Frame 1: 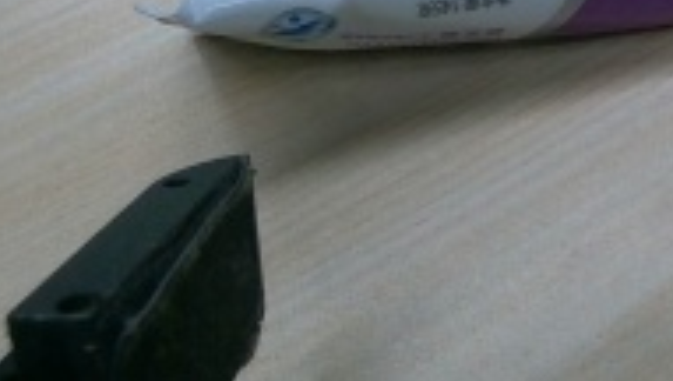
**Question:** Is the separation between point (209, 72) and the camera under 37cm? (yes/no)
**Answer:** yes

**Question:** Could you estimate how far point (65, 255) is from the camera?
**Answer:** approximately 14.2cm

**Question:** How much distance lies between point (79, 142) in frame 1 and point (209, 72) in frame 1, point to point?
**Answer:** approximately 2.7cm

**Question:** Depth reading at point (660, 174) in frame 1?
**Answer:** approximately 13.1cm

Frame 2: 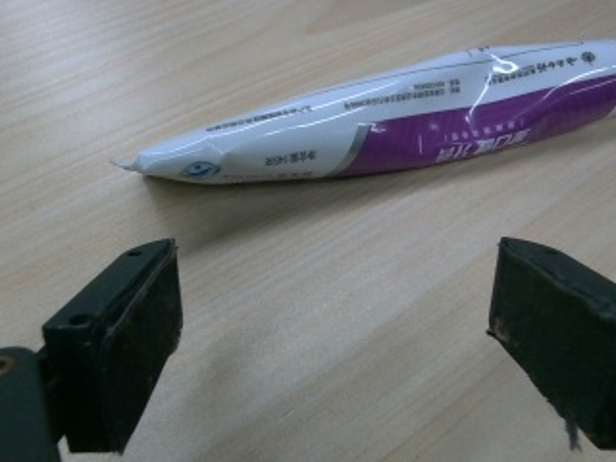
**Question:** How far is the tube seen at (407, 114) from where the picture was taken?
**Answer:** approximately 14.2cm

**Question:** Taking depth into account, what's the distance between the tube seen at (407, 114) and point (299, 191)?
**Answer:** approximately 4.6cm

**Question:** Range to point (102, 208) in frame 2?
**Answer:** approximately 14.7cm

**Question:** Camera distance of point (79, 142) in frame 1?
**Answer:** approximately 15.4cm

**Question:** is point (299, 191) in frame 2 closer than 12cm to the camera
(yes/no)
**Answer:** no

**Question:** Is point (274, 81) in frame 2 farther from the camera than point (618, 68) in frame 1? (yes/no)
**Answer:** yes

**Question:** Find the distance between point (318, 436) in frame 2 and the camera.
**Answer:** approximately 11.0cm

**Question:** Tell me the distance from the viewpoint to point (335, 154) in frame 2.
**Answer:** approximately 13.8cm

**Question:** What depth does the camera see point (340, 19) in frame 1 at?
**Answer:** approximately 12.9cm

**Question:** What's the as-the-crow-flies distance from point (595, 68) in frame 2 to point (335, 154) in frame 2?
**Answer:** approximately 10.0cm

